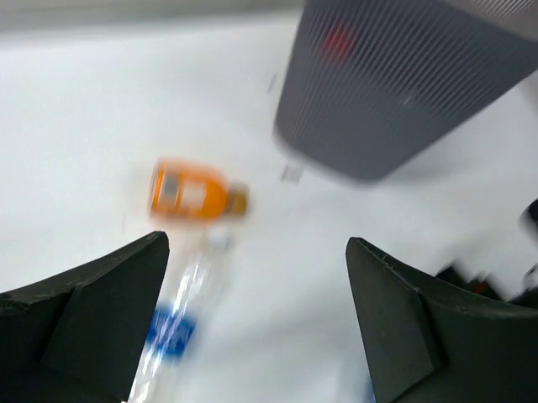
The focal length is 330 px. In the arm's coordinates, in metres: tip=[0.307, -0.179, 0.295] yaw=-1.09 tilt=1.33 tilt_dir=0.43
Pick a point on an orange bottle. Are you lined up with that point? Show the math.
Orange bottle: pixel (187, 191)
Going straight down, the gripper lands at: (215, 314)
Error right in the image ≈ -0.046 m
Error up in the image ≈ 0.126 m
Image right, in the arm's axes = (cos(yaw), sin(yaw)) = (cos(-1.09), sin(-1.09)) = (0.462, -0.887)
Image up, in the arm's axes = (-sin(yaw), cos(yaw)) = (0.887, 0.462)
Move = error right × image right + error up × image up = -0.046 × (0.462, -0.887) + 0.126 × (0.887, 0.462) = (0.091, 0.099) m
Target = tip + move = (0.307, -0.179) + (0.091, 0.099) = (0.398, -0.080) m
Length of the move = √(0.091² + 0.099²) = 0.134 m
Lined up (within 0.02 m)? 0.134 ≥ 0.02, so no
